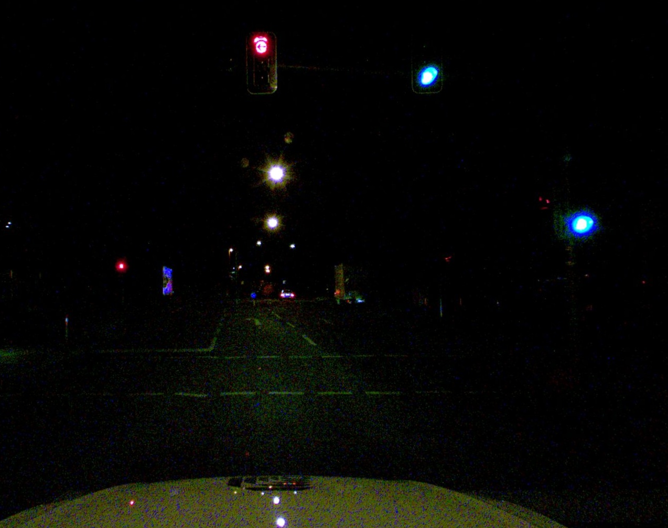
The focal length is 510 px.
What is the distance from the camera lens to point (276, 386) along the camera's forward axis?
774 centimetres

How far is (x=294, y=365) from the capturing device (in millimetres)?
10015

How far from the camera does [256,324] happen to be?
68.0 ft

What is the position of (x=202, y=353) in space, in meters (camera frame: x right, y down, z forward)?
(-3.13, 2.08, 11.57)

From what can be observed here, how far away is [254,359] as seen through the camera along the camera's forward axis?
34.8ft

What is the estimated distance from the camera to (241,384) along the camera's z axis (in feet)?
25.8

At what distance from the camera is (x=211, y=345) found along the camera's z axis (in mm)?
13228

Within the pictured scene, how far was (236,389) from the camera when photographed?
24.3 feet

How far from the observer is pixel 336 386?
7825 mm

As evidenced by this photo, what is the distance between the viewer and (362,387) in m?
7.81
